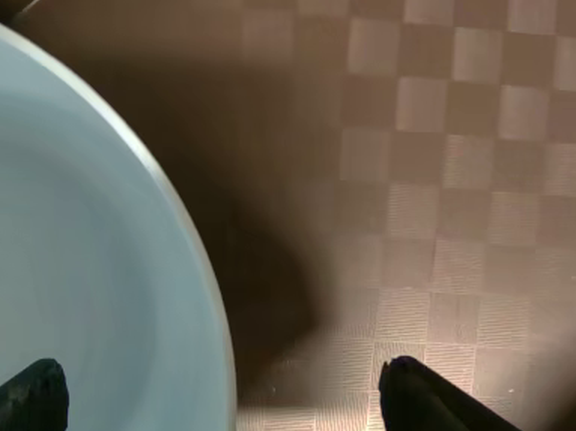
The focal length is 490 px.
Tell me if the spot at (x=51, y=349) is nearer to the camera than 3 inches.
No.
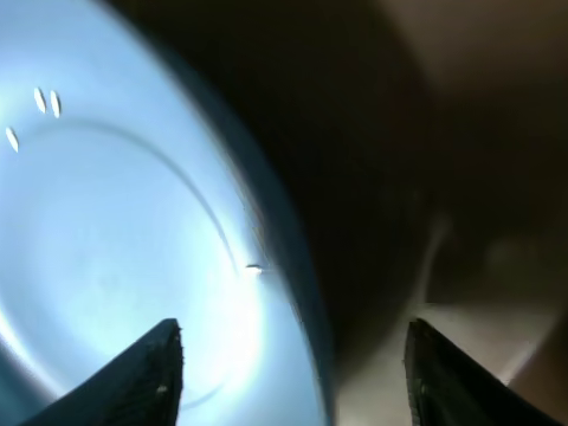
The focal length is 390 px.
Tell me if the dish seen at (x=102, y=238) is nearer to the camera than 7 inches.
Yes.
